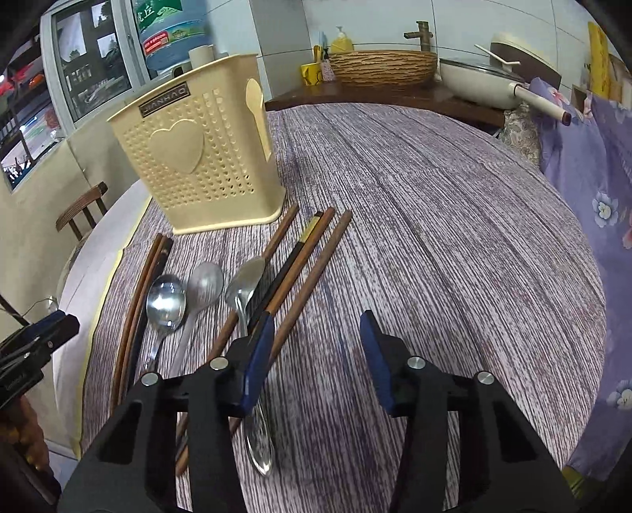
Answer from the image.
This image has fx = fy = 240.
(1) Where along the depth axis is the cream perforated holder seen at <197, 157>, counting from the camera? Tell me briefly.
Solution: Its depth is about 174 millimeters.
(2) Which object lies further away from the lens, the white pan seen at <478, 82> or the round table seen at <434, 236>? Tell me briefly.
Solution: The white pan sits farther back.
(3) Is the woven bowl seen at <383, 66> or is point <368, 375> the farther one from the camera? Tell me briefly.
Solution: The woven bowl seen at <383, 66>, by depth.
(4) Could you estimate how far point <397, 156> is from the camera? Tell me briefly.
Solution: Depth: 286 millimeters.
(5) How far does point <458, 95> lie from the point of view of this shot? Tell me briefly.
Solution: I'd say 503 millimeters.
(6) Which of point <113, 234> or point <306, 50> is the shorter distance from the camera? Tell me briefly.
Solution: Point <113, 234> is nearer the lens.
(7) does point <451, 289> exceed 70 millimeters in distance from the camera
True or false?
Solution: True.
